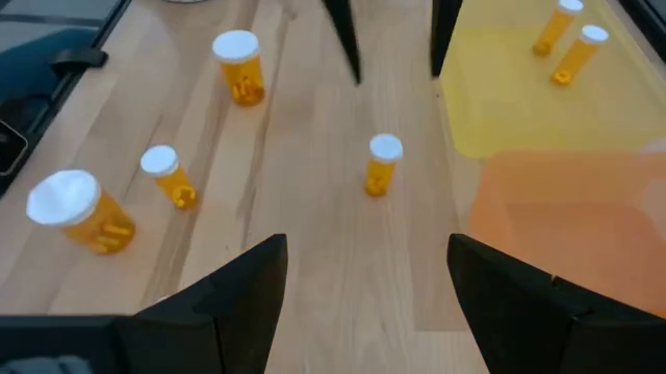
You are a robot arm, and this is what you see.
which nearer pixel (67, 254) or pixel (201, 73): pixel (67, 254)
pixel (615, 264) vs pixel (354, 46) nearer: pixel (354, 46)
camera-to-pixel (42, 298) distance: 261 millimeters
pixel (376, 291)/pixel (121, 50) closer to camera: pixel (376, 291)
